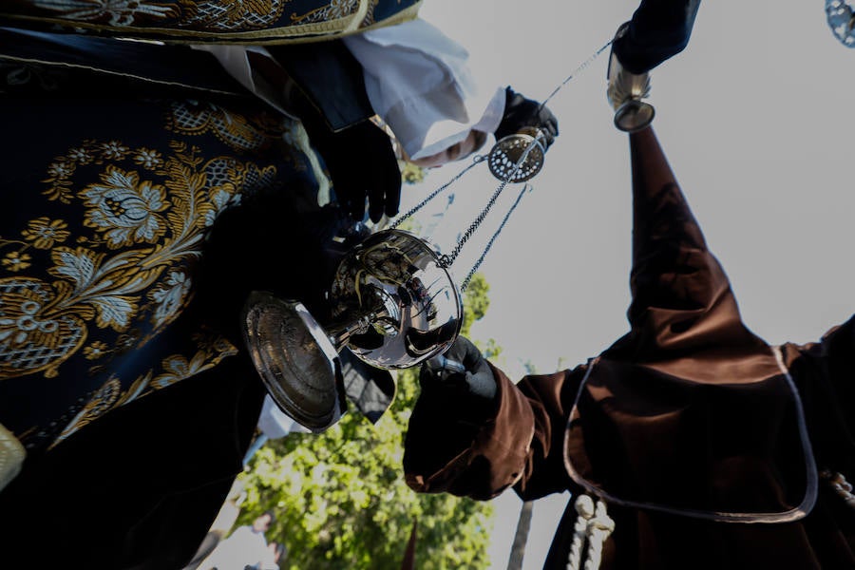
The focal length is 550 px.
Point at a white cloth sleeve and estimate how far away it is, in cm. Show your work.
Pixel: (424, 87)
Edge pixels: (357, 34), (492, 131)
Apparent size = sqrt((492 - 357)^2 + (131 - 34)^2) = 166 px
Real size: about 23.4 cm
Depth = focal length * real size / apparent size = 550 * 23.4 / 166 = 77.5 cm
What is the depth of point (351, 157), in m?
0.795
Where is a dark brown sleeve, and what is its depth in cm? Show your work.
Pixel: (491, 443)
Edge pixels: (404, 467), (565, 420)
Apparent size = sqrt((565 - 404)^2 + (467 - 420)^2) = 168 px
Real size: about 25.0 cm
Depth = focal length * real size / apparent size = 550 * 25.0 / 168 = 81.8 cm
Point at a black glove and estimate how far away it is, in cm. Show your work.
Pixel: (361, 168)
Edge pixels: (325, 127), (390, 216)
Apparent size = sqrt((390 - 325)^2 + (216 - 127)^2) = 110 px
Real size: about 15.8 cm
Depth = focal length * real size / apparent size = 550 * 15.8 / 110 = 79.0 cm
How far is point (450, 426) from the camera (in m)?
0.812
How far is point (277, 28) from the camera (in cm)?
67.3
